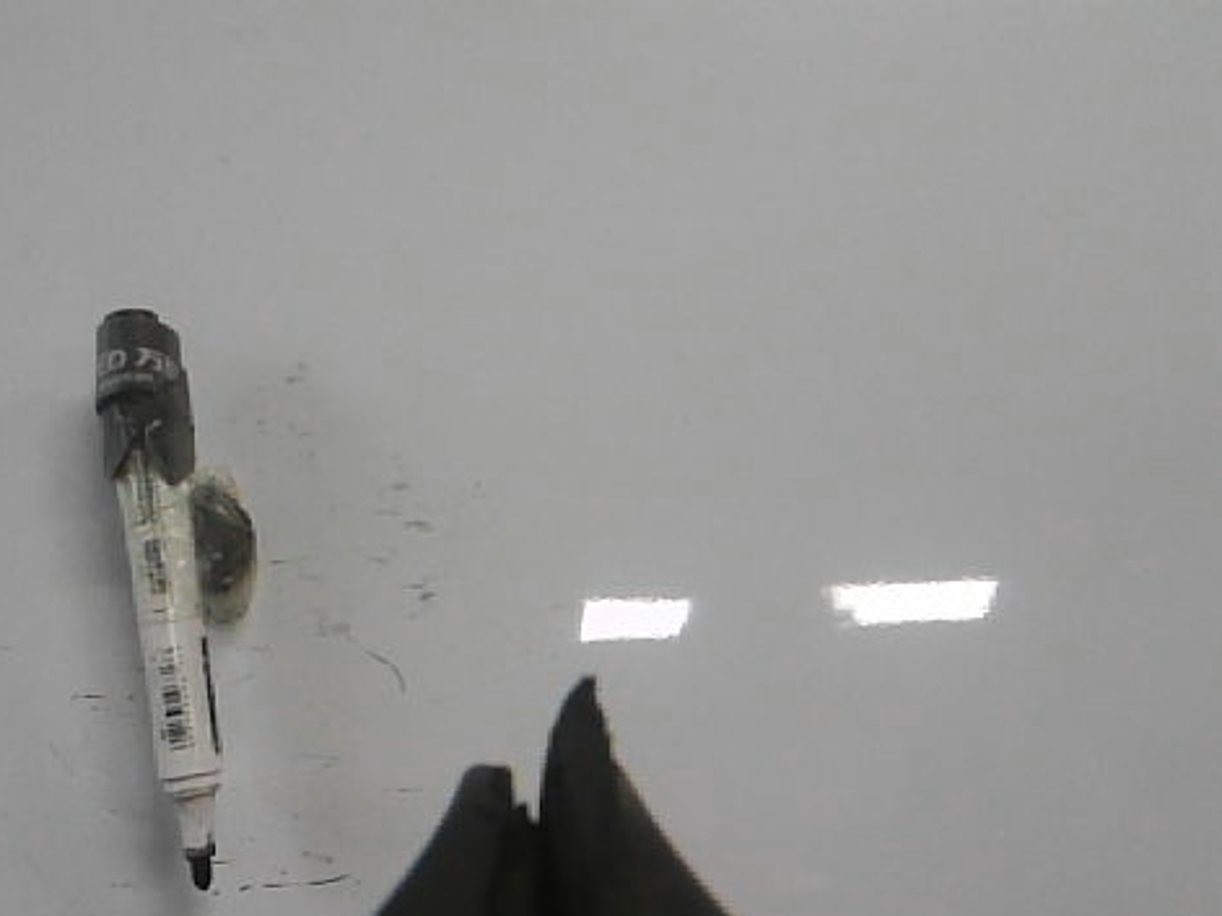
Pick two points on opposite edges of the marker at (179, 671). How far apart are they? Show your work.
Real span ≈ 13.8 cm
Opposite edges: (130, 309), (208, 882)
Span in pixels = √((208 − 130)² + (882 − 309)²) = 578 px
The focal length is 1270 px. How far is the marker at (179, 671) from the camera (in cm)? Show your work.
Distance from the camera = focal length × real span / span in pixels = 1270 × 13.8 / 578 = 30.3 cm
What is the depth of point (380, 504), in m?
0.330
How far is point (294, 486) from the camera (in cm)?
33.0
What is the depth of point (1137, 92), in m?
0.350
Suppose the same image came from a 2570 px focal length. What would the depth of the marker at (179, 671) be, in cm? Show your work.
Distance from the camera = focal length × real span / span in pixels = 2570 × 13.8 / 578 = 61.4 cm
